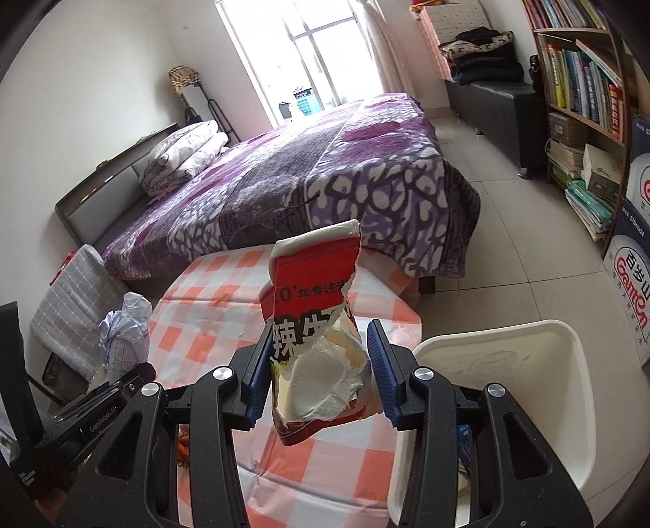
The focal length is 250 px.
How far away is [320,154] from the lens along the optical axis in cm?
62.4

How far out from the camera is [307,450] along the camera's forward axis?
21.0 cm

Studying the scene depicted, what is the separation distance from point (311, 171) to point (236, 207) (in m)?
0.203

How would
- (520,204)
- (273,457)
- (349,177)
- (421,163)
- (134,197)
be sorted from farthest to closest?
(134,197)
(520,204)
(349,177)
(421,163)
(273,457)

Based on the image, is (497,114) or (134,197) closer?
(497,114)

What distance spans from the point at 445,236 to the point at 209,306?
18.14 inches

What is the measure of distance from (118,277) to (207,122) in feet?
4.593

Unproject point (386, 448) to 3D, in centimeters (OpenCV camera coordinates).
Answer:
(5.9, 17.5, 18.8)

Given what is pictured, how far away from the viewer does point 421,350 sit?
0.827ft

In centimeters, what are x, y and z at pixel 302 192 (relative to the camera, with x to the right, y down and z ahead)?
(-4.6, -15.0, 50.0)

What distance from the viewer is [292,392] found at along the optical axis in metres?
0.085

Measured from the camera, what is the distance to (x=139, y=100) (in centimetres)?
146.4

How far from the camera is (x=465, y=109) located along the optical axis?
4.224ft

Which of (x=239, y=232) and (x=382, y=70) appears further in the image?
(x=382, y=70)

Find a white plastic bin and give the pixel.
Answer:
(546, 392)

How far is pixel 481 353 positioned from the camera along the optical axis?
0.249 m

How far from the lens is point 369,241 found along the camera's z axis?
1.574 ft

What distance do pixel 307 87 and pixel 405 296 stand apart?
2.456m

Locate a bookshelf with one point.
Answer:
[581, 81]
